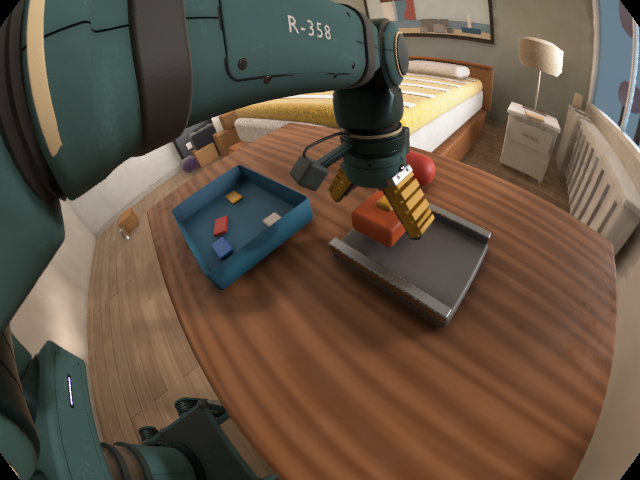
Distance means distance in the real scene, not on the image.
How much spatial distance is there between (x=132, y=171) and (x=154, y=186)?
453 mm

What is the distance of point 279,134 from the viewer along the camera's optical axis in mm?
822

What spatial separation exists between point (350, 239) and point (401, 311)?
132mm

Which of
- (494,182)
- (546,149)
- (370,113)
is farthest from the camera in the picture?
(546,149)

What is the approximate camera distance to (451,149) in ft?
4.963

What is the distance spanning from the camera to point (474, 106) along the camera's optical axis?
1758mm

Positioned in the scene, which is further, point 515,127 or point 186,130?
point 186,130

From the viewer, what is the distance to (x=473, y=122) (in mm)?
1782

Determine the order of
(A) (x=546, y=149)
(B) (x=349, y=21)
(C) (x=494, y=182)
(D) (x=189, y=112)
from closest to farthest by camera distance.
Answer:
(D) (x=189, y=112) < (B) (x=349, y=21) < (C) (x=494, y=182) < (A) (x=546, y=149)

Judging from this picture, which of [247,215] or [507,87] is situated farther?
[507,87]

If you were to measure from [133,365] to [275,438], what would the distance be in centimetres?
158.1

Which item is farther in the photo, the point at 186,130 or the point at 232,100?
the point at 186,130

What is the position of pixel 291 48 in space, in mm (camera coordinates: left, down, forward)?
(11, -73, 67)

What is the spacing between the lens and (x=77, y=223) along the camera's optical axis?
2.020 meters

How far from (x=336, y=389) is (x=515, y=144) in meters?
2.346

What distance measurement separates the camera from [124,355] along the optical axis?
42.64 inches

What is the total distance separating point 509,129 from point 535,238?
1.945m

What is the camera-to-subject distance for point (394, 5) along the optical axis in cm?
202.0

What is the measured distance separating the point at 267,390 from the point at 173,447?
0.499m

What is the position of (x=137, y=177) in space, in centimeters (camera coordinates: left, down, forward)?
(276.8, -94.8, 265.9)

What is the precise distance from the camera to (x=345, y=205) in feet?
1.466

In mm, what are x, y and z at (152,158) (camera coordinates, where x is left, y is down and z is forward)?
(2535, -1234, 2714)

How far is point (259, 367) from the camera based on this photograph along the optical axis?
0.262 m
